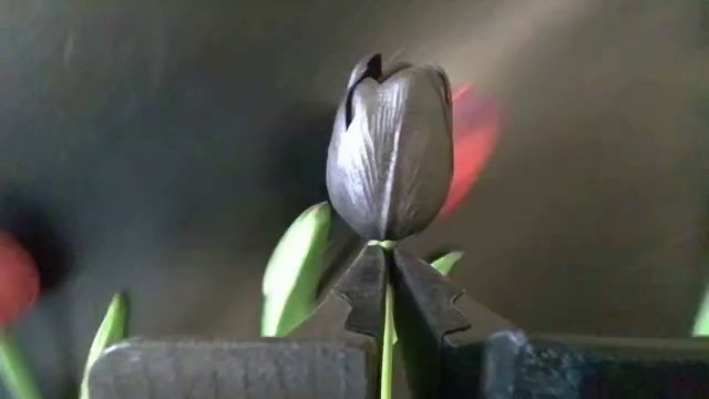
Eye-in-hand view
Locate the near-black purple tulip with one point. It may not be in the frame, in which case answer "not visible".

(x=390, y=150)

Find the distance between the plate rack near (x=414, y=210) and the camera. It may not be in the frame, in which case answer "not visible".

not visible

